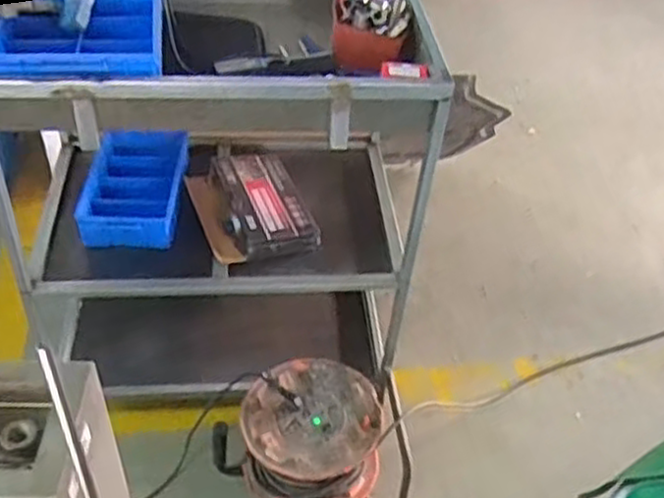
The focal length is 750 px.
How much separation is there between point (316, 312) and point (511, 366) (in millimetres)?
543

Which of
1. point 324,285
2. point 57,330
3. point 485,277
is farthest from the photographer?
point 485,277

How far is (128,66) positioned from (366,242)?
2.351 feet

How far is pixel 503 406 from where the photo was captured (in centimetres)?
193.8

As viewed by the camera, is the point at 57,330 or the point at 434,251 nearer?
the point at 57,330

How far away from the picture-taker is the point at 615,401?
6.505 feet

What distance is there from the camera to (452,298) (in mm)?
2262

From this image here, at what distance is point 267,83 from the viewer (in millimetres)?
1271

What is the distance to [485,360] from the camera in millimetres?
2076

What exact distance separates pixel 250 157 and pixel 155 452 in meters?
0.725

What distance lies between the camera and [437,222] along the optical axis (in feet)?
8.003

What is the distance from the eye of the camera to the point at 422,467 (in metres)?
1.774

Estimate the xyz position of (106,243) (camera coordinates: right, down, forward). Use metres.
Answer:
(-0.493, -0.013, 1.650)

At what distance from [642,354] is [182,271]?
1.282m

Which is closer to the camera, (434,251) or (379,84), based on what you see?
(379,84)

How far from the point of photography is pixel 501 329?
2149mm

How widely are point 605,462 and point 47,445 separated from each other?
1454mm

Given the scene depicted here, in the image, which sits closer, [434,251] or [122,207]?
[122,207]

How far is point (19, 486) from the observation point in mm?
756

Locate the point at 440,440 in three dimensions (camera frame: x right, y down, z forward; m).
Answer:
(0.262, 0.463, 1.826)

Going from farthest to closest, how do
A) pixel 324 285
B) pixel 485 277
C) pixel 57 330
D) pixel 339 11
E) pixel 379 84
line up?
pixel 485 277
pixel 57 330
pixel 324 285
pixel 339 11
pixel 379 84

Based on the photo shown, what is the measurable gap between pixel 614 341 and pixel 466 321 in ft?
1.349

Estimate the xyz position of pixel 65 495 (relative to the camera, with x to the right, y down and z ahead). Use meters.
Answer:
(-0.276, 0.255, 0.781)
